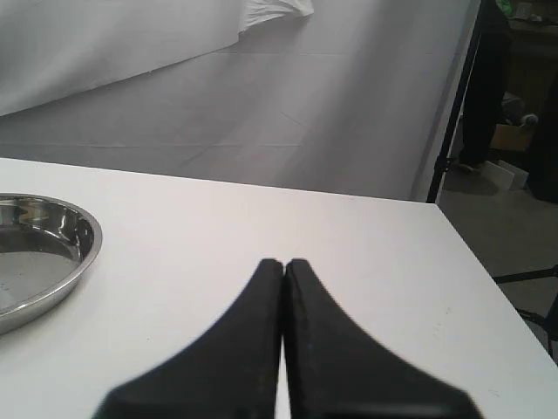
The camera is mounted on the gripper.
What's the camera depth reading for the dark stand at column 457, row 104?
Around 108.0 cm.
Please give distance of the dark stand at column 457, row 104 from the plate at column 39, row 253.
97.4 cm
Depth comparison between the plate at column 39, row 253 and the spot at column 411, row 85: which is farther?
The spot at column 411, row 85, by depth.
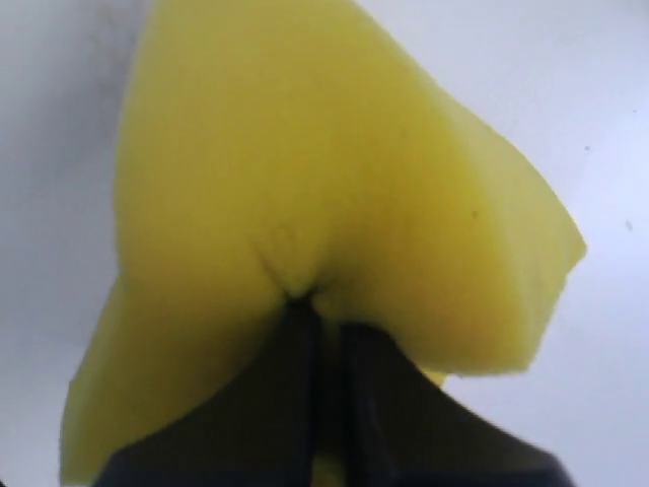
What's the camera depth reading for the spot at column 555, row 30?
Around 14.4 cm.
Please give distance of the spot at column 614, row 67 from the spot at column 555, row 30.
2.1 cm
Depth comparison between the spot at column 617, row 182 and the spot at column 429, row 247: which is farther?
The spot at column 617, row 182, by depth.
